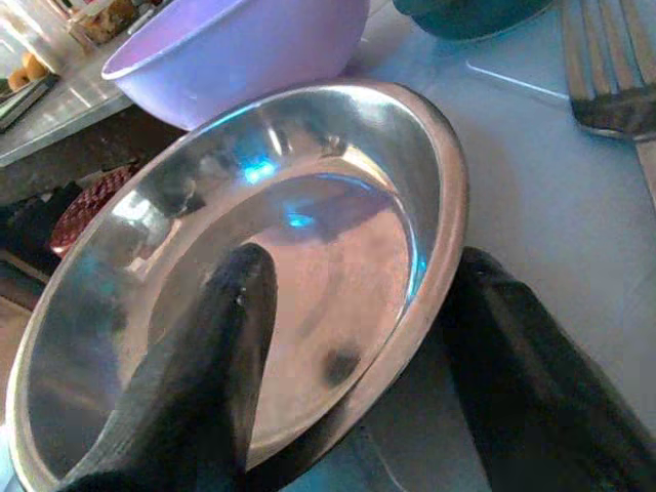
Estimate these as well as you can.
**Check if the surface at (503, 94) is closer to camera than the surface at (234, 227).**
yes

**Pick the farther one: the surface at (186, 179) or the plate at pixel (333, 272).**
the surface at (186, 179)

**Which is closer to where the photo was taken from, the surface at (130, 253) or the surface at (603, 297)?**
the surface at (603, 297)

**In this picture, how far from the camera is the surface at (583, 224)?**
10.4 centimeters

**What is the direct line distance between the surface at (603, 297) and the surface at (234, 227)?**
14.3 centimeters

**Estimate depth: the surface at (275, 172).**
19.0 centimeters

